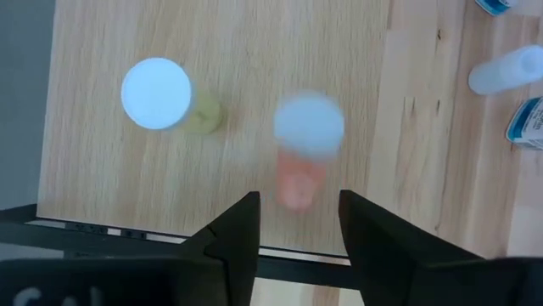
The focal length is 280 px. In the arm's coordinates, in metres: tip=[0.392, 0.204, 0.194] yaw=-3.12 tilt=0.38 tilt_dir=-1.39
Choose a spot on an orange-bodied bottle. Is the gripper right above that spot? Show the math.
Orange-bodied bottle: pixel (299, 161)
Spot straight below the gripper: (297, 191)
Gap right in the image ~ 0.001 m
Gap up in the image ~ 0.017 m
Image right, in the arm's axes = (cos(yaw), sin(yaw)) = (cos(-3.12), sin(-3.12)) = (-1.000, -0.022)
Image up, in the arm's axes = (-sin(yaw), cos(yaw)) = (0.022, -1.000)
Move = gap right * image right + gap up * image up = 0.001 * (-1.000, -0.022) + 0.017 * (0.022, -1.000) = (-0.001, -0.017) m
New position = tip + move = (0.392, 0.204) + (-0.001, -0.017) = (0.391, 0.187) m
Distance to move = sqrt((-0.001)**2 + (-0.017)**2) = 0.017 m
Lined up (within 0.02 m)? 0.017 < 0.02, so yes
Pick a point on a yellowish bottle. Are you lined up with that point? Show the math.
Yellowish bottle: pixel (170, 98)
Spot straight below the gripper: (297, 191)
Gap right in the image ~ -0.047 m
Gap up in the image ~ 0.040 m
Image right, in the arm's axes = (cos(yaw), sin(yaw)) = (cos(-3.12), sin(-3.12)) = (-1.000, -0.022)
Image up, in the arm's axes = (-sin(yaw), cos(yaw)) = (0.022, -1.000)
Move = gap right * image right + gap up * image up = -0.047 * (-1.000, -0.022) + 0.040 * (0.022, -1.000) = (0.048, -0.039) m
New position = tip + move = (0.392, 0.204) + (0.048, -0.039) = (0.440, 0.165) m
Distance to move = sqrt(0.048**2 + (-0.039)**2) = 0.062 m
Lined up (within 0.02 m)? 0.062 >= 0.02, so no
